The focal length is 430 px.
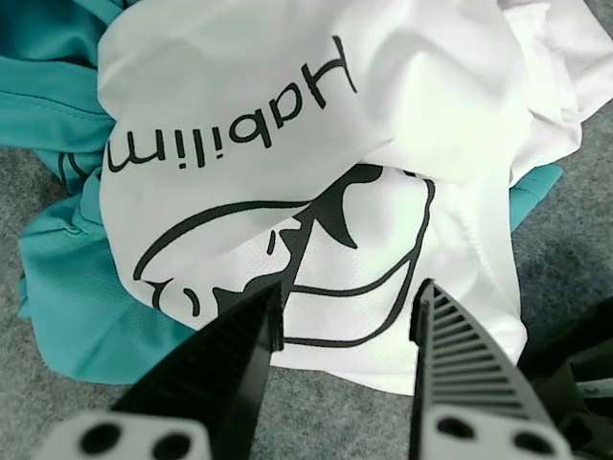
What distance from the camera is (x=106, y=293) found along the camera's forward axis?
168 mm

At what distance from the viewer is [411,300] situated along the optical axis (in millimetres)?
148

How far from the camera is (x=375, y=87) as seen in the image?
12.0cm

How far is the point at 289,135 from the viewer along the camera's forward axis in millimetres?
123

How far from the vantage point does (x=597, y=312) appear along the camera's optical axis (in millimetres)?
197

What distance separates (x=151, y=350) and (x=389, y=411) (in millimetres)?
112

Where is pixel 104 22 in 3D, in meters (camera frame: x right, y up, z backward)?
(-0.068, 0.071, -0.154)

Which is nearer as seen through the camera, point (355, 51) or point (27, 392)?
point (355, 51)

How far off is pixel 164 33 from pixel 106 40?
22 mm

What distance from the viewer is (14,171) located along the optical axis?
0.191 metres

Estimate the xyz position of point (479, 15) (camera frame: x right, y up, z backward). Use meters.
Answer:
(0.055, 0.064, -0.134)

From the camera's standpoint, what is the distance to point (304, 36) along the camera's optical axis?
129 millimetres

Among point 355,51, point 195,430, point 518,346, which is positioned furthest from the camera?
point 518,346

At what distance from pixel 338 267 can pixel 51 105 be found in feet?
0.408

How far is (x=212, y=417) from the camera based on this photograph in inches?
3.26

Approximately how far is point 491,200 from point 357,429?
0.122m

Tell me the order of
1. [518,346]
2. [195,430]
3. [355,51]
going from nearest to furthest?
[195,430] → [355,51] → [518,346]

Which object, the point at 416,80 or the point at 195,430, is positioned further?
the point at 416,80

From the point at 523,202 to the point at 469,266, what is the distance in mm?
46

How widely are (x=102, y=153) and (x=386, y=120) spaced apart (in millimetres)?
122

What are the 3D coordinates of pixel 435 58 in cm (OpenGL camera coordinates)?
(3.9, 4.8, -12.5)

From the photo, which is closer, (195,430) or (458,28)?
(195,430)

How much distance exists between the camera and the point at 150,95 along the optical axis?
14.1 cm
